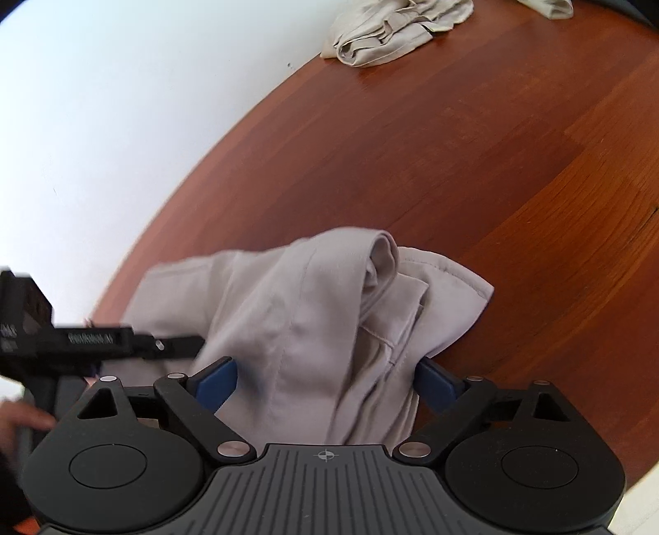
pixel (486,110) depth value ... 19.2 cm
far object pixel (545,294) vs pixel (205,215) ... pixel (205,215)
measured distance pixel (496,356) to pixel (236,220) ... 29.9 cm
